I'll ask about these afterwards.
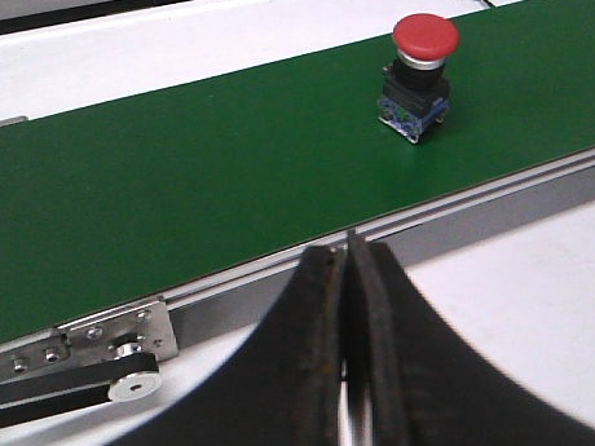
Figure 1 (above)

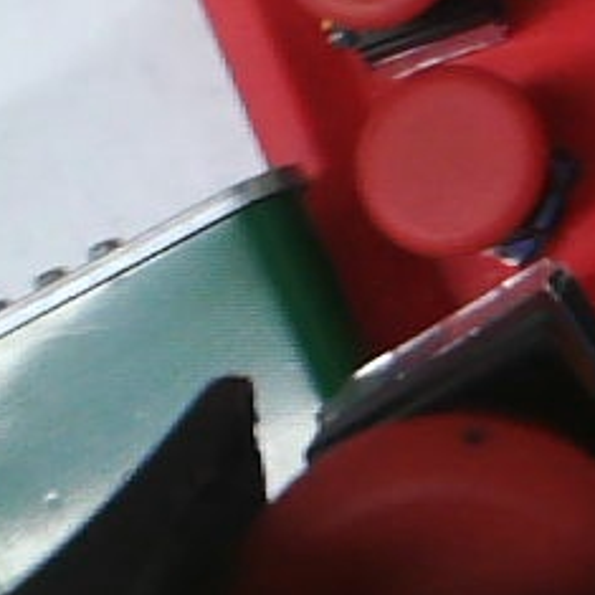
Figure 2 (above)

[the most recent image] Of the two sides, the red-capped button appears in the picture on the right.
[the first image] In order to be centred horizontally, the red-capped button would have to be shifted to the left.
